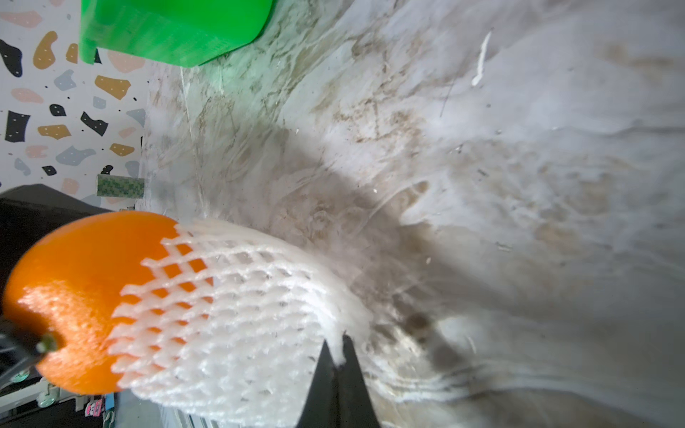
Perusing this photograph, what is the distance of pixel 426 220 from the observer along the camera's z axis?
0.343ft

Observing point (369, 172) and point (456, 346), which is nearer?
point (456, 346)

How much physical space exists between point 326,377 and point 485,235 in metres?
0.07

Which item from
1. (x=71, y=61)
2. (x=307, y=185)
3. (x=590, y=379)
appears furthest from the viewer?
(x=71, y=61)

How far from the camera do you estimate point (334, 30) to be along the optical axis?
0.15 metres

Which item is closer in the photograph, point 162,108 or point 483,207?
point 483,207

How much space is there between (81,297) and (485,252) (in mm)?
153

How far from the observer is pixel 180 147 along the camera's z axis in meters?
0.33

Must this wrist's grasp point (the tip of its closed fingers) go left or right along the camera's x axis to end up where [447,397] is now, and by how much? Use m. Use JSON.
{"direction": "right", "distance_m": 0.044}

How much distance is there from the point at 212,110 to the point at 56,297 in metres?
0.22

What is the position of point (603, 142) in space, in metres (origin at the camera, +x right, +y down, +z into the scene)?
(0.079, -0.019, 0.071)

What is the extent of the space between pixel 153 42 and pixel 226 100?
6.5cm

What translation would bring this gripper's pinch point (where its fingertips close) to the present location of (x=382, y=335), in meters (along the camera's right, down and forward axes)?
(0.021, 0.005, 0.021)

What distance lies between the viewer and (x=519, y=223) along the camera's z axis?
0.08 meters

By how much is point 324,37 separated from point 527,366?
0.596ft

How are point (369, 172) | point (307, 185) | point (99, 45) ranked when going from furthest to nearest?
point (99, 45) > point (307, 185) > point (369, 172)

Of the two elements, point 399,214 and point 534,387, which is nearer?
point 534,387

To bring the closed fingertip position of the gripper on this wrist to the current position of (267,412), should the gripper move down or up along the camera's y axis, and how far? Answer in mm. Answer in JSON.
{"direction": "down", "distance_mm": 29}

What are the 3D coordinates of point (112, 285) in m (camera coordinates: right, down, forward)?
(-0.088, 0.027, 0.094)

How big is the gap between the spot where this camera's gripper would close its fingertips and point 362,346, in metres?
0.03

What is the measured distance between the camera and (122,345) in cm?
9.2

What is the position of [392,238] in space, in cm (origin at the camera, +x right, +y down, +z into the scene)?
(2.7, 1.1, 11.5)

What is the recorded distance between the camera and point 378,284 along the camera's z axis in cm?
11.9

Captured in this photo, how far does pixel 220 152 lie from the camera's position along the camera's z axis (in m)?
0.25

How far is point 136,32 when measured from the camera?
179 millimetres

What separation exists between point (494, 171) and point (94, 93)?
0.71 m

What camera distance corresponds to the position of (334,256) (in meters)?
0.14
